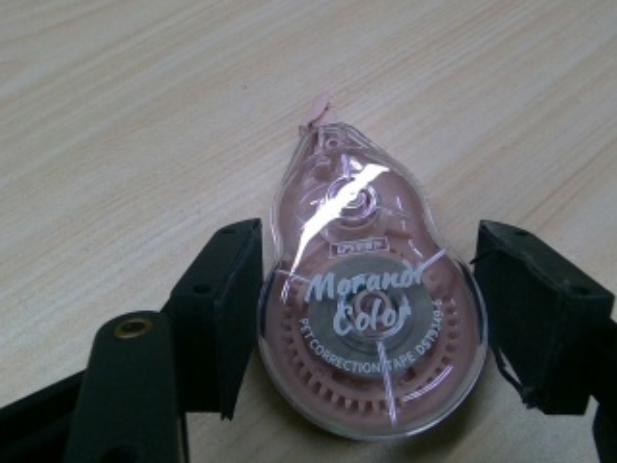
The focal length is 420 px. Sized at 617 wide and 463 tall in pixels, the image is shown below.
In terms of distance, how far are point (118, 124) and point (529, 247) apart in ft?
0.43

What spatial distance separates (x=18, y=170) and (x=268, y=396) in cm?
10.9

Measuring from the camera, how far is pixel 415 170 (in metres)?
0.13

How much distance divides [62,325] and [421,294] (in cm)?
9.2

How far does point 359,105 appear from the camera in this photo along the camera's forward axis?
14.1 centimetres

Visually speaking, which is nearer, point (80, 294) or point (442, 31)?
point (80, 294)

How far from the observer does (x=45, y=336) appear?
11.1cm

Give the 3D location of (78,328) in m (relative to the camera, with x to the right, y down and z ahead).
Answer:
(-0.059, 0.025, 0.111)

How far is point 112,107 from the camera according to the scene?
5.82 inches

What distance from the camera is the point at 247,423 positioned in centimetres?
9.8

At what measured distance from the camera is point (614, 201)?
0.12 meters

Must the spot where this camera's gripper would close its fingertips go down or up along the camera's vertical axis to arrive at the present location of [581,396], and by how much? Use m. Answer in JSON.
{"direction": "down", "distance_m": 0.020}

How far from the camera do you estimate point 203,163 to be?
134mm

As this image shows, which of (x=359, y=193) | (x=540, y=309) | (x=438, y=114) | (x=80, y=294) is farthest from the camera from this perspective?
(x=438, y=114)

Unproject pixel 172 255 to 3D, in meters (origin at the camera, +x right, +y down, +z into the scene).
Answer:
(-0.038, 0.007, 0.119)

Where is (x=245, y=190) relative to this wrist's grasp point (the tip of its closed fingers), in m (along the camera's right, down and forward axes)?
(-0.035, -0.020, 0.015)

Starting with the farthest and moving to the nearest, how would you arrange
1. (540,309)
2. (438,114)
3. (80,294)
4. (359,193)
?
(438,114)
(80,294)
(359,193)
(540,309)

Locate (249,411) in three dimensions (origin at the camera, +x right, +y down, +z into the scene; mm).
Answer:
(-14, 42, 99)

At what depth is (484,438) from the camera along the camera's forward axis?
0.304 feet

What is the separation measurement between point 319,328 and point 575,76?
0.13m

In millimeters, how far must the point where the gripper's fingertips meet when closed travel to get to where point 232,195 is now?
46

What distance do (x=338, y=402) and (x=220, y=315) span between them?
0.03 metres

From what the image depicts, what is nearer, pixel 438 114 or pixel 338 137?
pixel 338 137

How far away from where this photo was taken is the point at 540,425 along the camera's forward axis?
9.3 cm

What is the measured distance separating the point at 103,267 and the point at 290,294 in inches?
2.51

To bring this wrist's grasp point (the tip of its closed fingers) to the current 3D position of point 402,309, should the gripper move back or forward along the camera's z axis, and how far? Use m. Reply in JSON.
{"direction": "back", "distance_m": 0.033}
